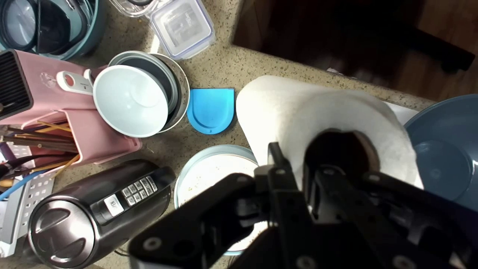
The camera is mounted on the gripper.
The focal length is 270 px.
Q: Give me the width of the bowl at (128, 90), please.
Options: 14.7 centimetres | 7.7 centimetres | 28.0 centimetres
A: 14.7 centimetres
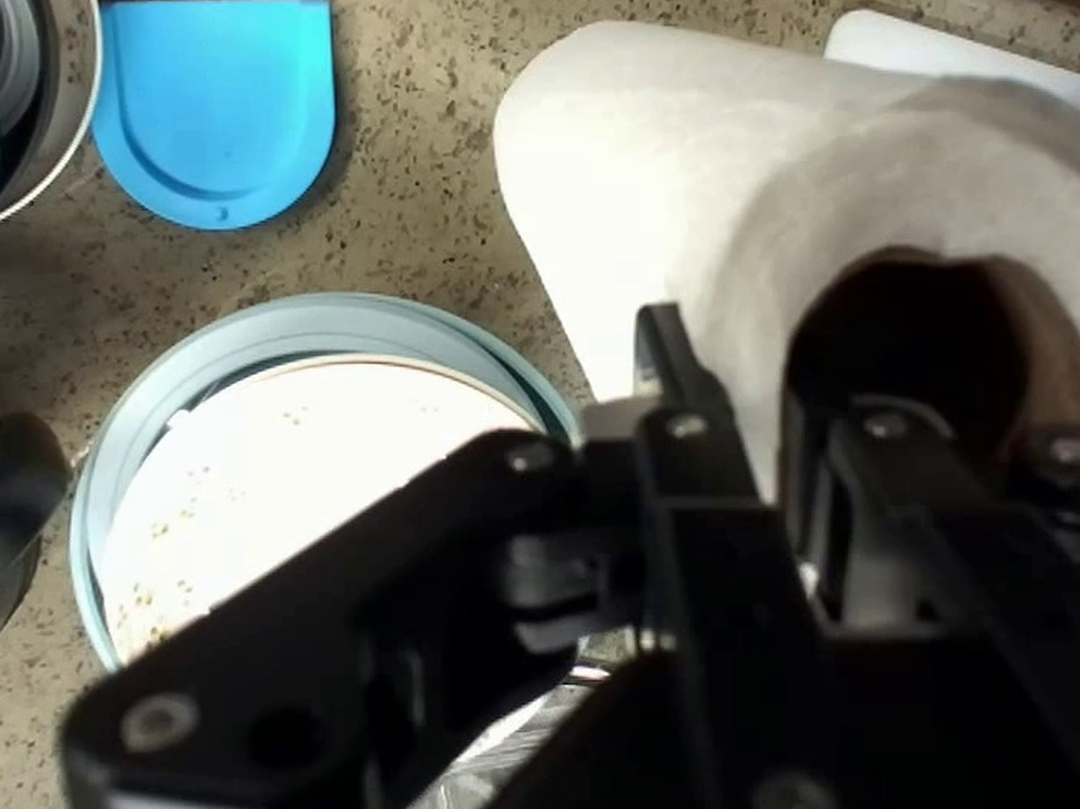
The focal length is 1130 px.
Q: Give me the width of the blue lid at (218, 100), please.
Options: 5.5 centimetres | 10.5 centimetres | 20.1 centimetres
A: 10.5 centimetres
